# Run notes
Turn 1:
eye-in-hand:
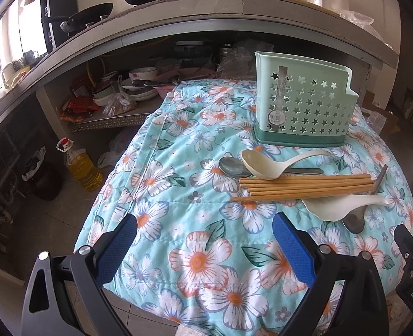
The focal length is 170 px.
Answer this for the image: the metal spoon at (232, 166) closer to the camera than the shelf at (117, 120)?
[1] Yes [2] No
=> [1]
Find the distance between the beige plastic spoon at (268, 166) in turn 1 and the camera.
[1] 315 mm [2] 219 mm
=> [2]
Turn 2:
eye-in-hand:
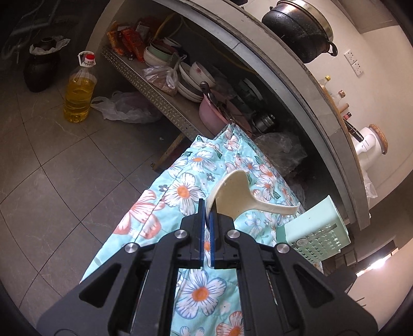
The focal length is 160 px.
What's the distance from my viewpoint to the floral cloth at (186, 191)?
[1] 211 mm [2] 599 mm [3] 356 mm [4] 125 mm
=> [1]
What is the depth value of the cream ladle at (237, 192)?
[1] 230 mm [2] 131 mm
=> [2]
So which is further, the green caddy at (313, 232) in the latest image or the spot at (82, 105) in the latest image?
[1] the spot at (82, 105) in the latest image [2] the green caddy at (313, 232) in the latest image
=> [1]
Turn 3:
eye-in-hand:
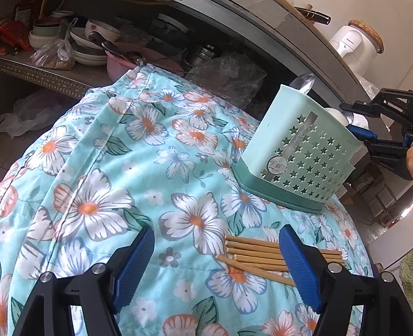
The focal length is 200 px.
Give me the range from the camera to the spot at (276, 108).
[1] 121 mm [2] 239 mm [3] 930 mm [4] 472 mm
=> [2]
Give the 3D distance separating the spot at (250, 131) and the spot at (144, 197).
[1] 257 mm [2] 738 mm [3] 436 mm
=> [1]
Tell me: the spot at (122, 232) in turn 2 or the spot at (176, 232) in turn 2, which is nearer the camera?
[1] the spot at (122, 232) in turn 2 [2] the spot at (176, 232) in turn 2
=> [2]
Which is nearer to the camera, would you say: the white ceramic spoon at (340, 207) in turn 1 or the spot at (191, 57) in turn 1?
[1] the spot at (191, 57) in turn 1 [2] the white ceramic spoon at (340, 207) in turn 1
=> [2]
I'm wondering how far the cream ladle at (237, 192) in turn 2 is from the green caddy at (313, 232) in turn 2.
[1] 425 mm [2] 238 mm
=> [2]
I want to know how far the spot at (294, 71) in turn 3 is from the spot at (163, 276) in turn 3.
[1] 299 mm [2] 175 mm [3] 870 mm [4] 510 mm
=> [4]
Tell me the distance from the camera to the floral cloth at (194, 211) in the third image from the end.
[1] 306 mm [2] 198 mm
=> [2]
